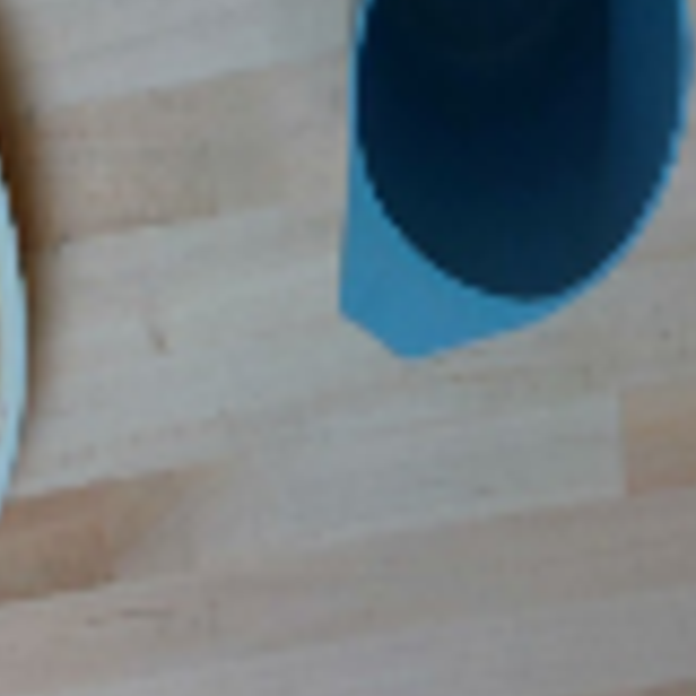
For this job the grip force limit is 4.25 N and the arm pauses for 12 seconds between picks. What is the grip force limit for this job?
The grip force limit is 4.25 N.
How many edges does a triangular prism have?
Nine edges
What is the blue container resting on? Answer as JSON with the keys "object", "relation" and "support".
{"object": "blue container", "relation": "on", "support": "wooden surface"}
What depth would a depth sensor at the camera report for the blue cup located at column 517, row 73? (in metres) No need to be exact.
0.32
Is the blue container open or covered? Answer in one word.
Open
How far back from the lens is the spot at column 187, row 221? (in metres) No need to be exact.
0.35
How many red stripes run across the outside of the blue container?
None, it is plain blue.
